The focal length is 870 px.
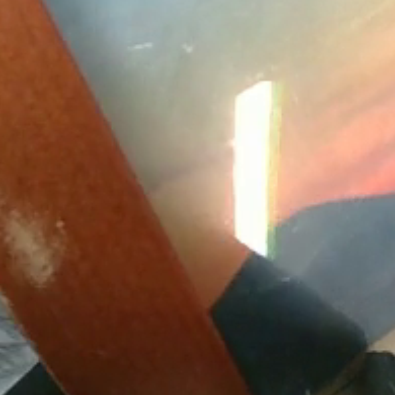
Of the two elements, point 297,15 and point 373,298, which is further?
point 373,298

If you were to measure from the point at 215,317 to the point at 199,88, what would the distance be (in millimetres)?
42

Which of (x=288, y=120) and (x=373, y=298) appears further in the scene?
(x=373, y=298)

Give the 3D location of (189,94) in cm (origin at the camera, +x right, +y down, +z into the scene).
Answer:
(-0.1, -1.6, 13.7)

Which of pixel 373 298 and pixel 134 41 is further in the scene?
pixel 373 298

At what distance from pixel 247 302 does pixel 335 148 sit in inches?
1.24

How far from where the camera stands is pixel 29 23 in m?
0.10

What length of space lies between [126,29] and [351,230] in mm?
55

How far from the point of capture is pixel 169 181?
14.2 cm

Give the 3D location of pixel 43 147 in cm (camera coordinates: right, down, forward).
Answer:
(-1.8, -0.6, 10.6)

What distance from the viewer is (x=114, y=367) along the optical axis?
121 mm

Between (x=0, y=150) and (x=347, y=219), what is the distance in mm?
71

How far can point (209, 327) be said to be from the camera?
4.86 inches

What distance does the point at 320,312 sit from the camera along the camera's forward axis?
0.528 ft

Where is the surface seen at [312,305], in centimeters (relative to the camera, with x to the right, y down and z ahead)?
(2.1, 2.0, 15.9)

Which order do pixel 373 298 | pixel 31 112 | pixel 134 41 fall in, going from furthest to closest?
pixel 373 298, pixel 134 41, pixel 31 112

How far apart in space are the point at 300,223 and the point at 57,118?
60 millimetres

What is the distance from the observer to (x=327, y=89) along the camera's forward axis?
14.3 cm

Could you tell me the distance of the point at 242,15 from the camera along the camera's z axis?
13.4cm

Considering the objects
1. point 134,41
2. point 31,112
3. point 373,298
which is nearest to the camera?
point 31,112

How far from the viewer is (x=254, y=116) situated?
14.1cm

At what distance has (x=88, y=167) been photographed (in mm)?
108

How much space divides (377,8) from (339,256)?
0.04 m
